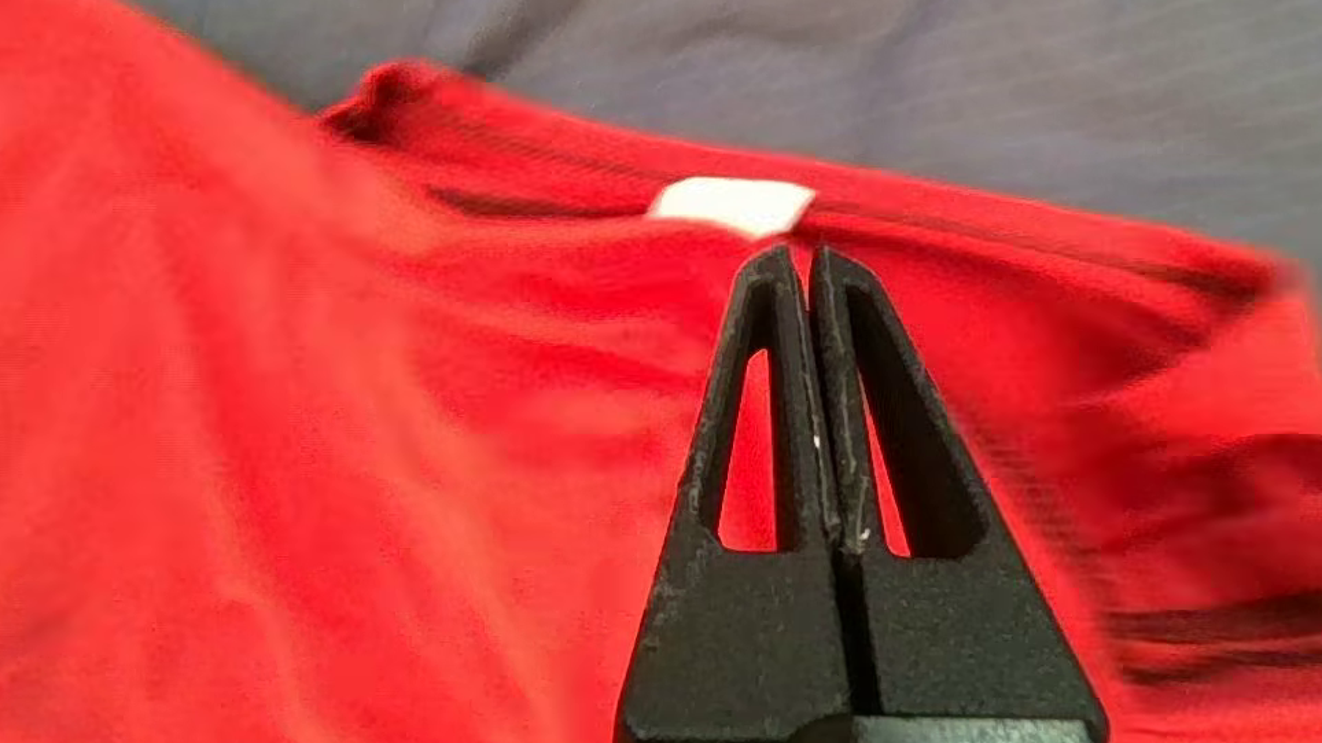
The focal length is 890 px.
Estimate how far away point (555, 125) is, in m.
0.18
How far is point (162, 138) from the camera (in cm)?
19.7
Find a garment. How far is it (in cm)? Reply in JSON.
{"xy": [291, 360], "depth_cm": 18.7}
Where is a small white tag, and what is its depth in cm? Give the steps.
Pixel: (748, 205)
Endpoints: (654, 203), (802, 211)
Span in pixels = √((802 − 654)² + (211 − 203)²) = 148 px
Real span ≈ 2.9 cm
Distance = focal length × real span / span in pixels = 890 × 2.9 / 148 = 17.4 cm
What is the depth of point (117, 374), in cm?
19.3
